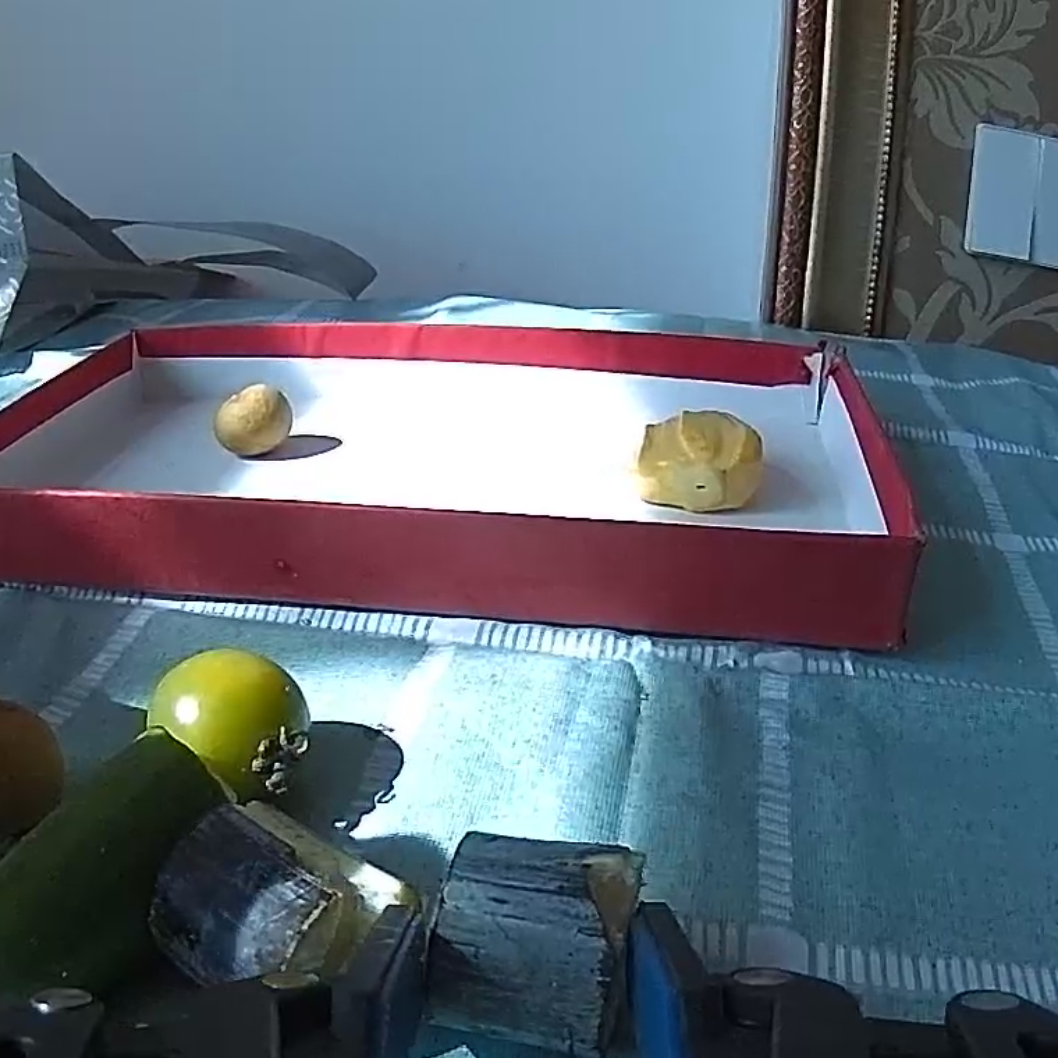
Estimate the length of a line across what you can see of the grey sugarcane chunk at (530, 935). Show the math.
True size ≈ 2.9 cm
Edge pixels: (515, 1043), (545, 839)
Size in pixels = √((545 - 515)² + (1043 - 839)²) = 206 px
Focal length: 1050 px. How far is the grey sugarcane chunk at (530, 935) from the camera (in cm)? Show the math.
Distance = focal length × true size / size in pixels = 1050 × 2.9 / 206 = 14.8 cm
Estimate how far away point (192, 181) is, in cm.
73.9
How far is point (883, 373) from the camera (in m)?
0.52
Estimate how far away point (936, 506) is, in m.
0.37
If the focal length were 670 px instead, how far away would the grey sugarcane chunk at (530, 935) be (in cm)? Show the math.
Distance = focal length × true size / size in pixels = 670 × 2.9 / 206 = 9.4 cm
